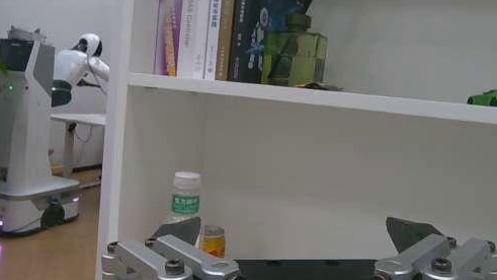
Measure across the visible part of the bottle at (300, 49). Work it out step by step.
Real span ≈ 9.7 cm
Opposite edges: (264, 47), (325, 52)
Span in pixels = √((325 − 264)² + (52 − 47)²) = 61 px
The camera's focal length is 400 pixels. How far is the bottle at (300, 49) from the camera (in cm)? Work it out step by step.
Distance from the camera = focal length × real span / span in pixels = 400 × 9.7 / 61 = 63.6 cm
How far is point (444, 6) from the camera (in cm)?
65.3
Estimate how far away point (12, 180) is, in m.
2.57
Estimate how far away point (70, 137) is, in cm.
363.5
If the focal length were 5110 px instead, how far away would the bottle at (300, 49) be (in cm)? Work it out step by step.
Distance from the camera = focal length × real span / span in pixels = 5110 × 9.7 / 61 = 812.6 cm
